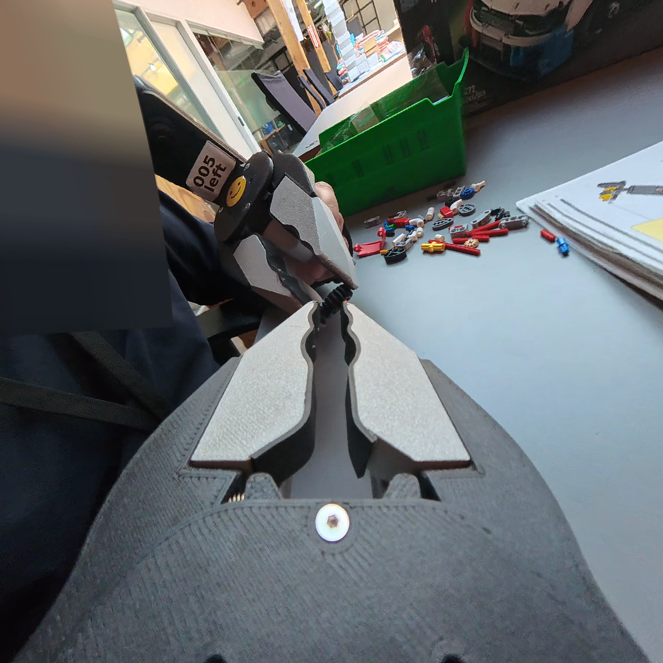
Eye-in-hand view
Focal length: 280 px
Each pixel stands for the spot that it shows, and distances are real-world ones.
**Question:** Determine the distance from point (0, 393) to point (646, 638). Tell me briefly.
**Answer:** Approximately 32.4 cm.

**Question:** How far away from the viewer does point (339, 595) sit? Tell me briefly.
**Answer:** Depth: 4.2 cm.

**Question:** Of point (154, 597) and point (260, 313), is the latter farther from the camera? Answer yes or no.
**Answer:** yes

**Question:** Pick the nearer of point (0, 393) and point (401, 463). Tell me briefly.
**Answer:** Point (401, 463).

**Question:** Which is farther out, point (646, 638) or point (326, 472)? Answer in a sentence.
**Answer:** Point (326, 472) is further.

